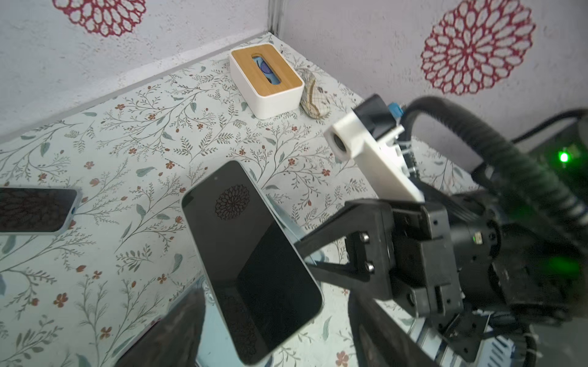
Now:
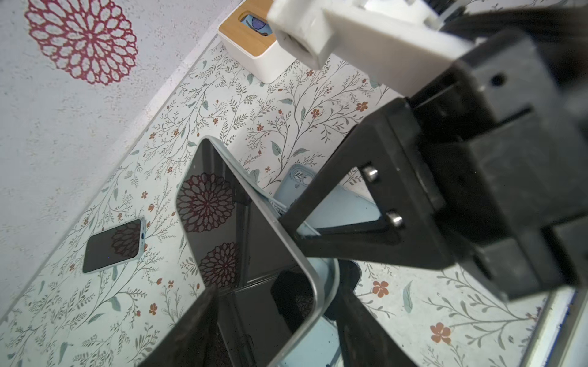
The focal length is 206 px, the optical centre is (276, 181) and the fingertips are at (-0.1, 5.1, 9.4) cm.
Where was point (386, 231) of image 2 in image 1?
[357, 272]
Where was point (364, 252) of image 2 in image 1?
[346, 282]
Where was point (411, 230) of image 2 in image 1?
[376, 276]
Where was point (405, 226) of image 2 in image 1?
[374, 272]
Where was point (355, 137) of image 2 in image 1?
[360, 213]
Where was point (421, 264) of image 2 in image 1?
[380, 297]
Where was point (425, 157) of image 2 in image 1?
[393, 239]
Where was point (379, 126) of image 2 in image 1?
[377, 215]
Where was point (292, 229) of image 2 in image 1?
[305, 257]
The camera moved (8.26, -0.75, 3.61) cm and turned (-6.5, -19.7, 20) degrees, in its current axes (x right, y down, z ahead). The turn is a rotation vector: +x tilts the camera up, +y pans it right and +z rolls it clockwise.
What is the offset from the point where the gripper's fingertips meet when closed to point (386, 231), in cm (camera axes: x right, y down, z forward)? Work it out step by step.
Match in image 1: (357, 272)
Lens distortion: small
With the camera's turn undone = (357, 272) rotated by (6.5, 19.7, -20) degrees = (480, 211)
Disparity in x = 480 - 386 = 94 px
Pixels from centre = 480 - 276 = 204 px
Depth = (focal length · move right - pixels from centre · move ahead) / disparity = (206 · 8.26 - 204 · 3.61) / 94 = (1701.56 - 736.44) / 94 = 965.12 / 94 = 10.3 cm
Right of the camera ≈ 5.5 cm
Down from the camera ≈ 2.3 cm
Offset = (right, down, depth) - fingertips = (5.5, 2.3, 10.3) - (-0.1, 5.1, 9.4) = (5.6, -2.8, 0.9) cm
Between the fingers? no
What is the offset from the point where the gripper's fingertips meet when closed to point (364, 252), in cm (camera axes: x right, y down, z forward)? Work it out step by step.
Match in image 1: (346, 282)
Lens distortion: small
With the camera's turn undone = (346, 282) rotated by (6.5, 19.7, -20) degrees = (468, 226)
Disparity in x = 468 - 364 = 104 px
Pixels from centre = 468 - 276 = 192 px
Depth = (focal length · move right - pixels from centre · move ahead) / disparity = (206 · 8.26 - 192 · 3.61) / 104 = (1701.56 - 693.12) / 104 = 1008.44 / 104 = 9.7 cm
Right of the camera ≈ 4.2 cm
Down from the camera ≈ 3.1 cm
Offset = (right, down, depth) - fingertips = (4.2, 3.1, 9.7) - (-0.1, 5.1, 9.4) = (4.3, -2.0, 0.3) cm
Between the fingers? maybe
